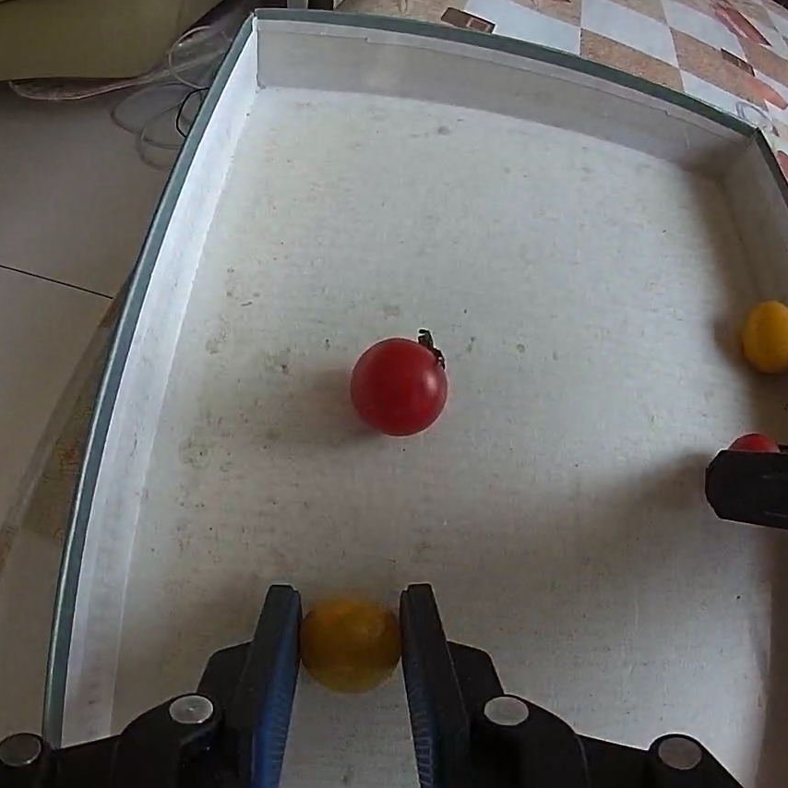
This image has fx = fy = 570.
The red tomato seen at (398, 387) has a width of 23 mm.
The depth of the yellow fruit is 109 mm.
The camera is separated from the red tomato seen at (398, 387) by 127 mm.
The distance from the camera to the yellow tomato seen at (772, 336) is 147 mm.
